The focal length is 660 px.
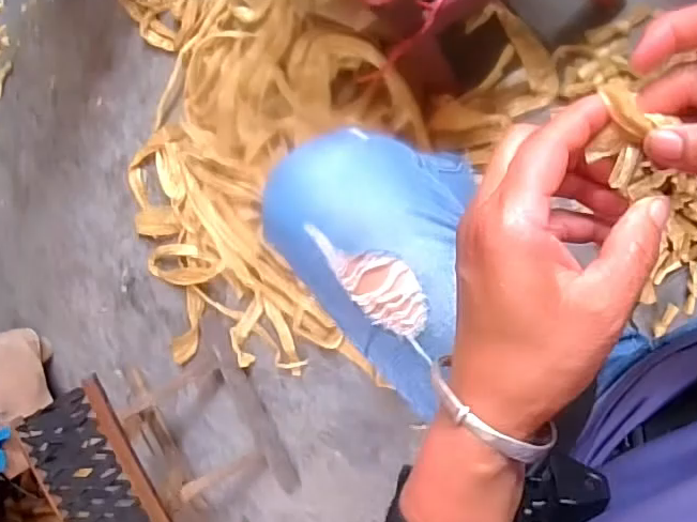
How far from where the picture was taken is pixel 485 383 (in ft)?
0.787

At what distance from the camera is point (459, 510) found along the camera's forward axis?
257 mm

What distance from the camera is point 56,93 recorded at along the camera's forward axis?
1.235 meters

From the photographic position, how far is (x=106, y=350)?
4.169ft

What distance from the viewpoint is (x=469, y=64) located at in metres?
0.804

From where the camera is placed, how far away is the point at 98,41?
3.813ft

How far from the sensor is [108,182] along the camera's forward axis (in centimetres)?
118.1

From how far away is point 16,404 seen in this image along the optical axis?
1204 millimetres

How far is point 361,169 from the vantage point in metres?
0.426
